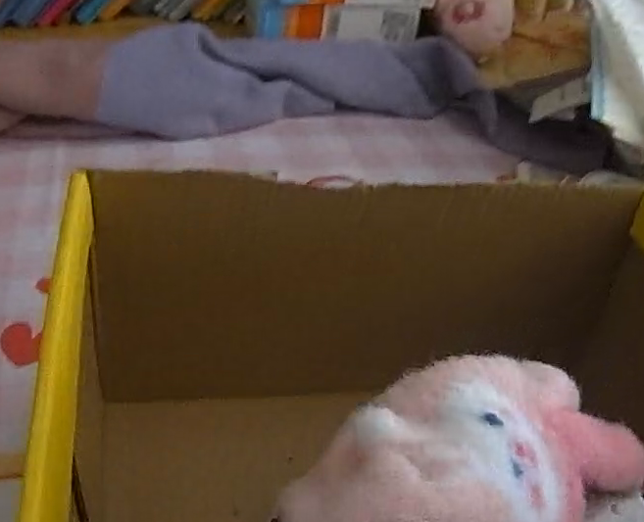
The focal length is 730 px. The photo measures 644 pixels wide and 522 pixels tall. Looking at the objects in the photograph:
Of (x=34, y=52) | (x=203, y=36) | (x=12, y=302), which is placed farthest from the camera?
(x=203, y=36)

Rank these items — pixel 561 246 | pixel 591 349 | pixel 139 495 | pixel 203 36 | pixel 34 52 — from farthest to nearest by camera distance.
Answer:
pixel 203 36 → pixel 34 52 → pixel 591 349 → pixel 561 246 → pixel 139 495

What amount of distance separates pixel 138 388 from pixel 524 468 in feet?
0.678

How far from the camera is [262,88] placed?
542 mm

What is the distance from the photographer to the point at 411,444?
13.1 cm

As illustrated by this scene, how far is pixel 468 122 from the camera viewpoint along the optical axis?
0.602 metres

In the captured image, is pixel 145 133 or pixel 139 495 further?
pixel 145 133

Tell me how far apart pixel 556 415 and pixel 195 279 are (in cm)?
15.7

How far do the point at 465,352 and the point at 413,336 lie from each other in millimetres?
29

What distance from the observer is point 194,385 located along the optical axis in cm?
30.9

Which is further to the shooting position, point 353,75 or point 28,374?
point 353,75

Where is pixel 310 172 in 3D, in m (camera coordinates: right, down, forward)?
(-0.008, -0.060, 0.500)

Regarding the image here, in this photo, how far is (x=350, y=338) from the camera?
1.009 ft

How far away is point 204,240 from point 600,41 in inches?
14.42

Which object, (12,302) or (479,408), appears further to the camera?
(12,302)

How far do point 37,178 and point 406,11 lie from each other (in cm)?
34.0

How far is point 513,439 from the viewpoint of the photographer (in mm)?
140

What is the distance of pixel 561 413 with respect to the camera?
162mm

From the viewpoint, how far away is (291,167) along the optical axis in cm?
50.3

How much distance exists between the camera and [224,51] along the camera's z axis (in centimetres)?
53.6

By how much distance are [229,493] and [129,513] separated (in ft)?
0.134

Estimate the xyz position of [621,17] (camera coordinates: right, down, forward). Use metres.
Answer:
(0.214, -0.183, 0.482)

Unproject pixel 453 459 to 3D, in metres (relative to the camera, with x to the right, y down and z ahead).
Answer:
(0.024, 0.036, 0.127)
